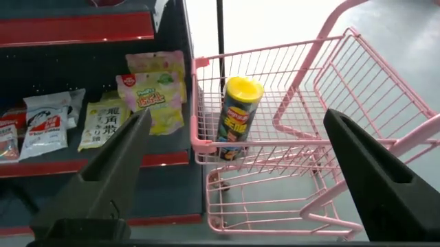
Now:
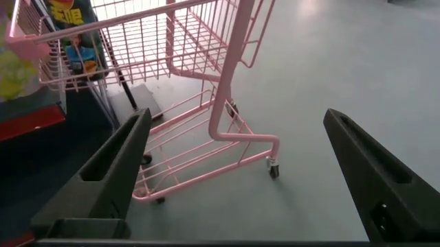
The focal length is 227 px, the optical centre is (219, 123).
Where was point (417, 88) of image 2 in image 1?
out of view
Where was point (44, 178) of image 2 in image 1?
[146, 178]
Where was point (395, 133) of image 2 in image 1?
out of view
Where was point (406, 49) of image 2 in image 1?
out of view
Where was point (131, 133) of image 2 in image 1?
on the gripper
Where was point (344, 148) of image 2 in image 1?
on the gripper
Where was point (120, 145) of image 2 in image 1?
on the gripper
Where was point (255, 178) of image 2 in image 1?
out of view
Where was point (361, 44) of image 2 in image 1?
out of view
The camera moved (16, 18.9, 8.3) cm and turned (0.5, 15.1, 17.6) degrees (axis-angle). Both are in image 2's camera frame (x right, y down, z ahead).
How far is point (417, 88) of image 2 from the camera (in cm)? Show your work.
In image 1: out of view, so can't triangulate
Estimated depth ≈ 135.3 cm
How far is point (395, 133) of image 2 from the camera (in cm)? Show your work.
In image 1: out of view, so can't triangulate
Estimated depth ≈ 113.3 cm
